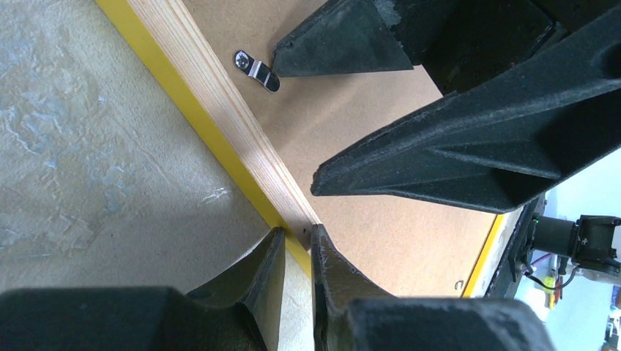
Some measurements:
what sideways move puts the gripper in line with the small metal clip at column 251, row 66? I need it in cm. Round it. Say it as you would aloud.
Answer:
Left by two centimetres
Question for the scene: gripper goes 1.7 centimetres ahead in its facing direction — is the small metal clip at column 251, row 66 still beyond it? True or false?
Answer:
True
